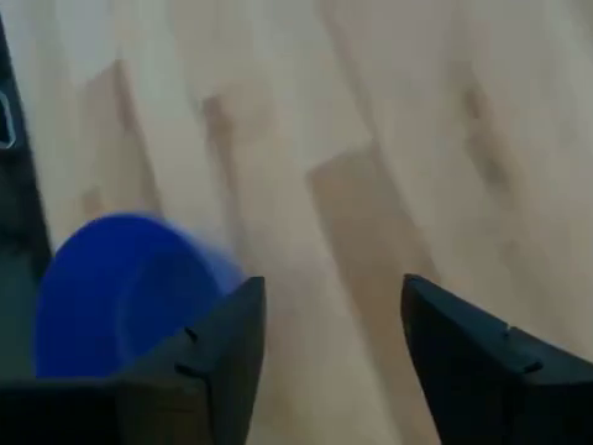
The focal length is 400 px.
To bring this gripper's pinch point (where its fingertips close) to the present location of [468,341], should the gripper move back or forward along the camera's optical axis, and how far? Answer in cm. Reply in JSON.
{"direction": "back", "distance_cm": 4.0}

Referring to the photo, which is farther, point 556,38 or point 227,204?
point 227,204

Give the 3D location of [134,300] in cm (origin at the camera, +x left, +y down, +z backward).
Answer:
(9.5, 4.6, -23.4)

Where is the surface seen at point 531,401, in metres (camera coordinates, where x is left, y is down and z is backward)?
(-0.032, 0.024, -0.054)

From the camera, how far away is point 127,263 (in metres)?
0.225

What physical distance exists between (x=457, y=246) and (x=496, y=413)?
12.7 centimetres

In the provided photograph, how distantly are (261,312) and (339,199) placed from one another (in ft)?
0.391

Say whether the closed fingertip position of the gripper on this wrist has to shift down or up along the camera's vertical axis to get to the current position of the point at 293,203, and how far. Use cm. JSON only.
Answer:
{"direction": "up", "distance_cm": 2.9}

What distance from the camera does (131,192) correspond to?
25.6 centimetres

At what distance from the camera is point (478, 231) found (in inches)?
6.98

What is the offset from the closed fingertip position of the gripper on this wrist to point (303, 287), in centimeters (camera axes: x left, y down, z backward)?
(0.8, 1.5, -9.9)

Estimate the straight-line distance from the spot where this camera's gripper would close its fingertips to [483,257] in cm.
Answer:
9.8

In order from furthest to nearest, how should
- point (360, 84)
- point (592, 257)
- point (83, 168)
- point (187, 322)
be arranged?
point (83, 168) > point (187, 322) > point (360, 84) > point (592, 257)

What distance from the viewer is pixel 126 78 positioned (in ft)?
0.865

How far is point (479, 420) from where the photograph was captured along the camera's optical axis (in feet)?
0.219

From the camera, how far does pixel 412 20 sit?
0.637 feet

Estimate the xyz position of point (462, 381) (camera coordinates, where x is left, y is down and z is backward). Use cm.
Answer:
(-3.0, 2.9, -7.2)

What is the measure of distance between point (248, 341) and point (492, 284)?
0.436ft

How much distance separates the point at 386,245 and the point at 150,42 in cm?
19.8

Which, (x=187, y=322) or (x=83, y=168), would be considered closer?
(x=187, y=322)

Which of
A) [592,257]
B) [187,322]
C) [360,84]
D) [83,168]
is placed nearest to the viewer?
[592,257]

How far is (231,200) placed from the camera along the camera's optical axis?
227mm

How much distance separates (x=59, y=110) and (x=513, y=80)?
288 millimetres

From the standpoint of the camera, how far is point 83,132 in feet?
0.903

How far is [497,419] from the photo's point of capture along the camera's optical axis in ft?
0.204

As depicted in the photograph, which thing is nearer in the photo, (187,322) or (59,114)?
(187,322)

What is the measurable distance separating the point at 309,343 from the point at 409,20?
16.8 centimetres
